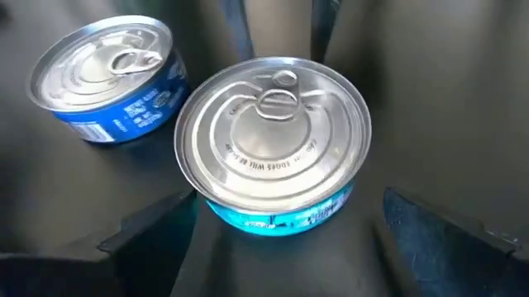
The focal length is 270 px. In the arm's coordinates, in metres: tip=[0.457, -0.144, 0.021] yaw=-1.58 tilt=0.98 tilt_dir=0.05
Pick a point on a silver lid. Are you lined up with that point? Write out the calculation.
Silver lid: at (273, 131)
Where the gripper would land, going straight down: (291, 197)
Error right in the image ≈ -0.006 m
Error up in the image ≈ 0.016 m
Image right, in the arm's axes = (cos(yaw), sin(yaw)) = (cos(-1.58), sin(-1.58)) = (-0.009, -1.000)
Image up, in the arm's axes = (-sin(yaw), cos(yaw)) = (1.000, -0.009)
Move = error right · image right + error up · image up = -0.006 · (-0.009, -1.000) + 0.016 · (1.000, -0.009) = (0.016, 0.006) m
Goal = tip + move = (0.457, -0.144) + (0.016, 0.006) = (0.473, -0.138) m
Length of the move = √(0.016² + 0.006²) = 0.017 m
Lined up (within 0.02 m)? 0.017 < 0.02, so yes
